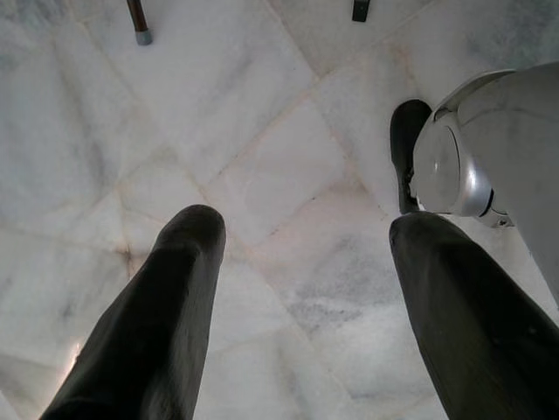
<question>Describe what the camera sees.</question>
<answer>The camera looks down at a pale, veined stone floor with two dark gripper fingers reaching in from the bottom. On the right is a white and silver rounded machine part with a black piece beside it. At the top edge, the ends of what look like two thin legs are partly in view.</answer>
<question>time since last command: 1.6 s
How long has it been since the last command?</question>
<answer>1.6 seconds</answer>
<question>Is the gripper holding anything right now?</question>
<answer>No, there is nothing between its fingers.</answer>
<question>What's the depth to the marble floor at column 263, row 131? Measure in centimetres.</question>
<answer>61.5 centimetres.</answer>
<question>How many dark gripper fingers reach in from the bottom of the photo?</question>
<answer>Two dark fingers reach in from the bottom.</answer>
